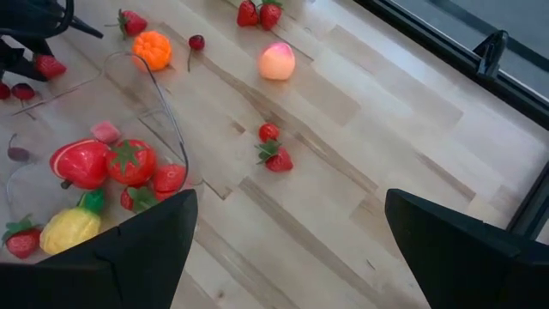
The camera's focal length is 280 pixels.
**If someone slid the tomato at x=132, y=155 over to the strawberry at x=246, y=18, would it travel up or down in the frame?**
up

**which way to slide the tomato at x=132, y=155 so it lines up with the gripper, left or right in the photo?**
right

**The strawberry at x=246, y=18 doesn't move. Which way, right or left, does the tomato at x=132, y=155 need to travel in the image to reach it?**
right

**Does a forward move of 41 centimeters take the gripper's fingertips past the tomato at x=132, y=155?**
yes

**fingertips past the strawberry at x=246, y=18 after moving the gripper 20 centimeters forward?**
no

